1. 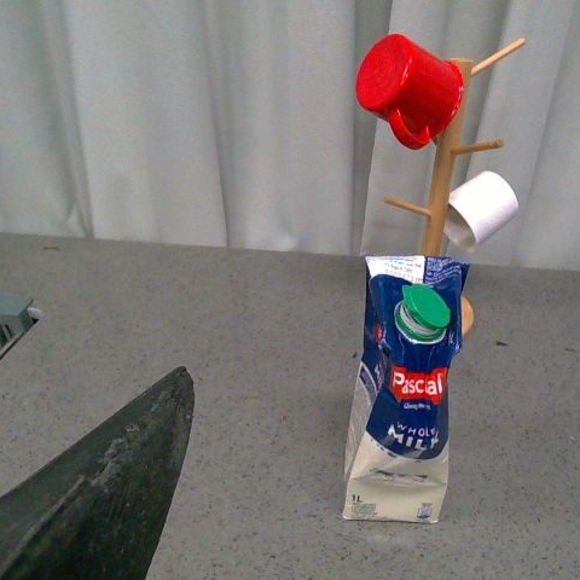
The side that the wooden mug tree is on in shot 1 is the right.
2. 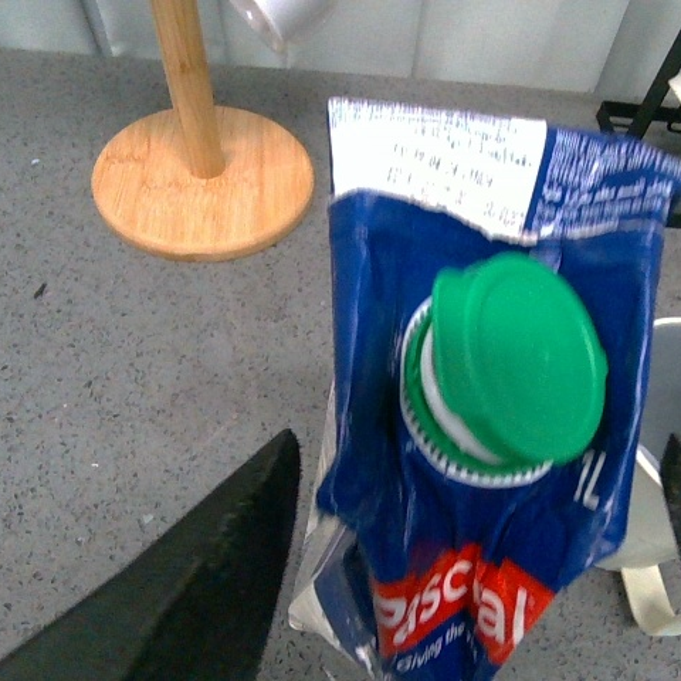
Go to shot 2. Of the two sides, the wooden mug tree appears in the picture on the left.
